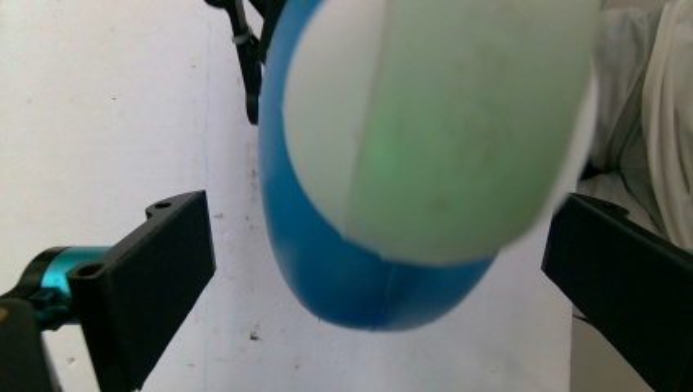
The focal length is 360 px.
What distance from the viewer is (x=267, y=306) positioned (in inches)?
11.38

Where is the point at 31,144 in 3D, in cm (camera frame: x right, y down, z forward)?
(-26.2, -4.3, 29.3)

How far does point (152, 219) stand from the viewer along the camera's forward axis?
0.271 feet

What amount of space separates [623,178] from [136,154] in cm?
53.2

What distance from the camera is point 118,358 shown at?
6.3 centimetres

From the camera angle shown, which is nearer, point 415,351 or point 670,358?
point 670,358

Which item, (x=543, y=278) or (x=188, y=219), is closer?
(x=188, y=219)

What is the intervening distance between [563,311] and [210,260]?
289mm

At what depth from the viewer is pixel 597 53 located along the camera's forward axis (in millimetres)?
392

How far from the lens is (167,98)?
29.0cm

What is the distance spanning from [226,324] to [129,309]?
246 mm

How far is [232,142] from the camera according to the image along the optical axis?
0.29 meters

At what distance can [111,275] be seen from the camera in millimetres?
61

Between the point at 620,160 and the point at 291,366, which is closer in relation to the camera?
the point at 291,366

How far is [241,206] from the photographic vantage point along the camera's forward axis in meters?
0.29

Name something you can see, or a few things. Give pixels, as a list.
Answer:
- cap (433, 123)

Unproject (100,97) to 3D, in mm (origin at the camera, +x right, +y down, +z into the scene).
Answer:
(-204, -82, 291)

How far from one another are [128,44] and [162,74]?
3.8 cm
